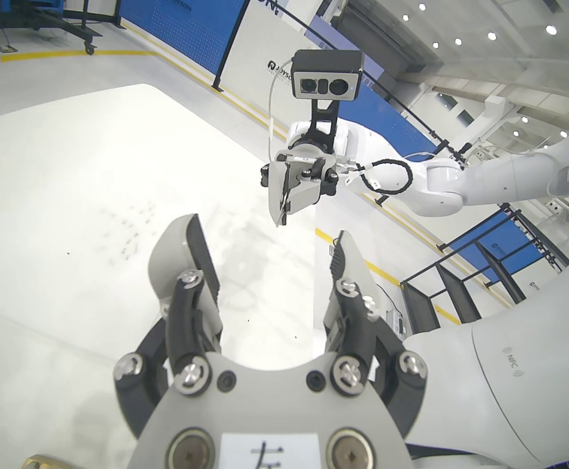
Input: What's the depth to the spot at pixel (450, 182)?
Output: Approx. 387 millimetres
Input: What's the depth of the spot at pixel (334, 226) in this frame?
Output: Approx. 2232 millimetres
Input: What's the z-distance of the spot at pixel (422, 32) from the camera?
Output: Approx. 3884 millimetres
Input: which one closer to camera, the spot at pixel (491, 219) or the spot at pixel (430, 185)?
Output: The spot at pixel (430, 185)
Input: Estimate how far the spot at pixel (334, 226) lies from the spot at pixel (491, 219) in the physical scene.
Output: Approx. 2858 millimetres
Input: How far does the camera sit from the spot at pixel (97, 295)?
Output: Approx. 221 millimetres
